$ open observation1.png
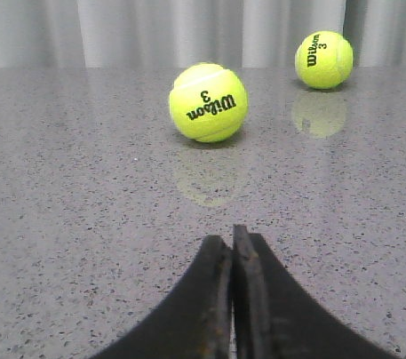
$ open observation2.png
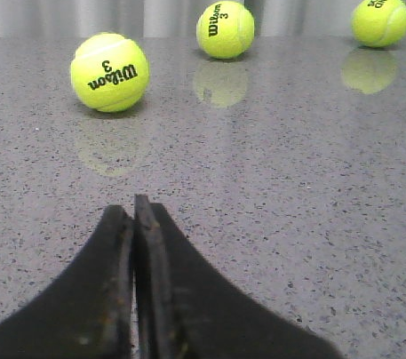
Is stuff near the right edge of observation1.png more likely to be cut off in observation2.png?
no
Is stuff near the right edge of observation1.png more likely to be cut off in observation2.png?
no
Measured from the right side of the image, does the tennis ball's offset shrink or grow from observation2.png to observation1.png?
shrink
